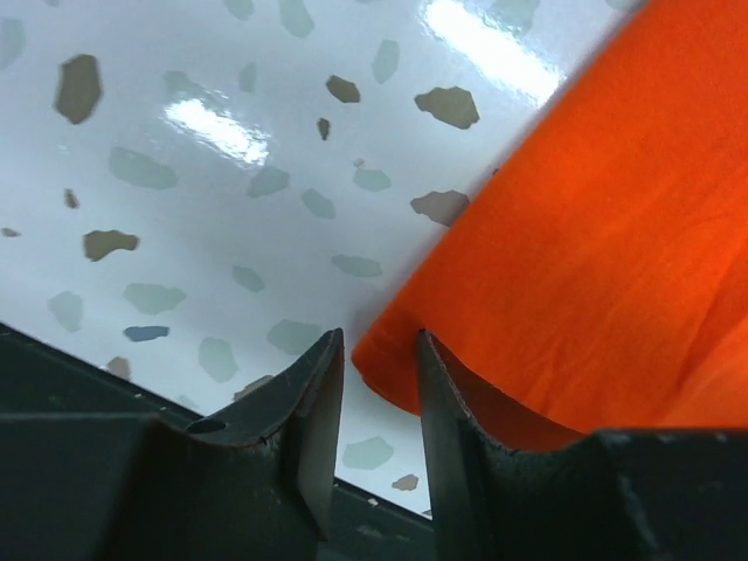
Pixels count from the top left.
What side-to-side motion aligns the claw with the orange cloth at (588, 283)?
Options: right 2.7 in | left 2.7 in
right 2.7 in
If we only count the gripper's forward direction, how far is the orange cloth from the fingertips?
0.6 in
